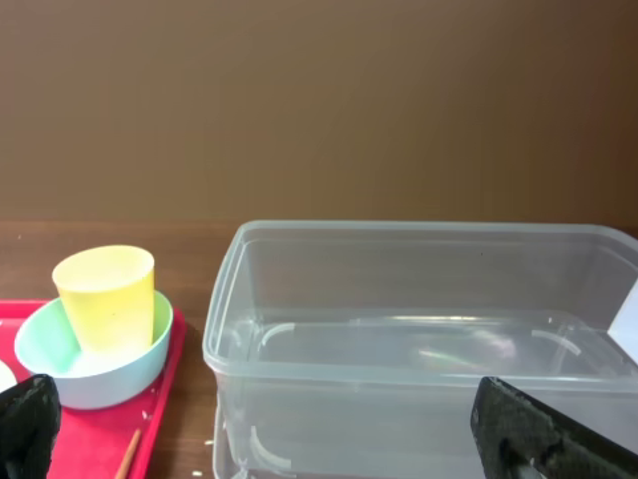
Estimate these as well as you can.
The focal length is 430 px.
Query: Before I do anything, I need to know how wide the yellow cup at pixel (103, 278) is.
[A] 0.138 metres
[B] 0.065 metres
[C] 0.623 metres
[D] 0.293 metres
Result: [B] 0.065 metres
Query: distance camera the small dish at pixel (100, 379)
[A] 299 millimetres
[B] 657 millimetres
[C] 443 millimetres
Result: [A] 299 millimetres
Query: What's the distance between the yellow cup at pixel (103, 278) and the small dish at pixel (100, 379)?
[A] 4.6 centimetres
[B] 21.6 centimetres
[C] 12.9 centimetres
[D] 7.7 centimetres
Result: [D] 7.7 centimetres
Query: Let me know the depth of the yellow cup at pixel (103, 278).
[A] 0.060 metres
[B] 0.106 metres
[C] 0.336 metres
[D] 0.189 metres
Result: [C] 0.336 metres
